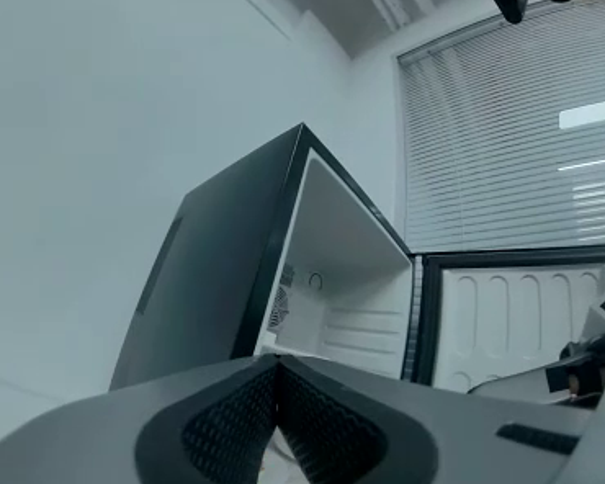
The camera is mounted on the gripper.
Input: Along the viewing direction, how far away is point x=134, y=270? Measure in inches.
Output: Maybe 16.2 in.
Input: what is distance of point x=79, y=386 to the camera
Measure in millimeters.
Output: Looks like 302 mm.
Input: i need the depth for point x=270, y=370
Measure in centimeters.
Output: Around 9.6 cm.
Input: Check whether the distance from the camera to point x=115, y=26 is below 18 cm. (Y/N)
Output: N
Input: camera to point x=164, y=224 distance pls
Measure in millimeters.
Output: I'd estimate 465 mm.
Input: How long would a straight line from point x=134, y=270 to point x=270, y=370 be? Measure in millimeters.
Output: Roughly 440 mm.
